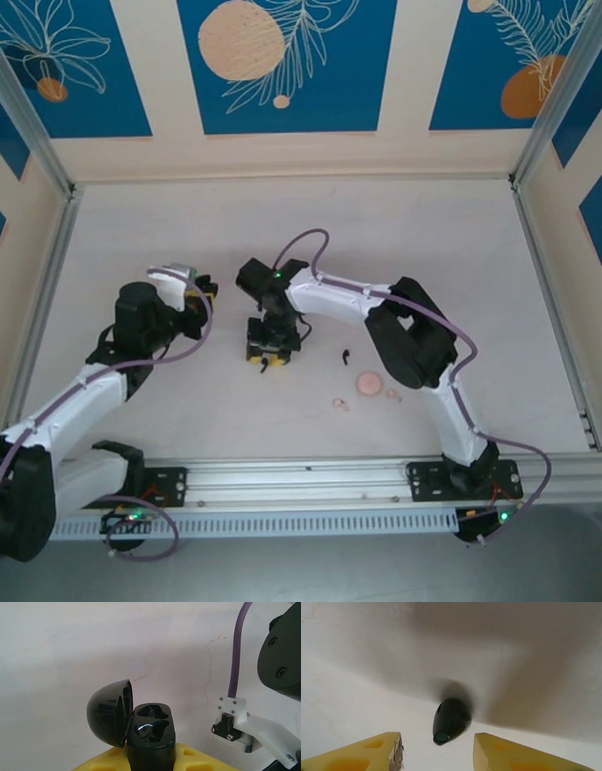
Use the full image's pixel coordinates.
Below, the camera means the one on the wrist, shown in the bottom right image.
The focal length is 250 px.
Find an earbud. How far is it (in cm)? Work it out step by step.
Location: (451, 720)
Opposite edges: (452, 697), (452, 740)
Span in the image = 740 - 697 = 43 px
Real span ≈ 1.5 cm
Distance = focal length × real span / span in the image = 250 × 1.5 / 43 = 8.7 cm
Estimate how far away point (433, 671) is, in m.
0.088
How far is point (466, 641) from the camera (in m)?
0.076
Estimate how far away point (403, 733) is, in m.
0.122
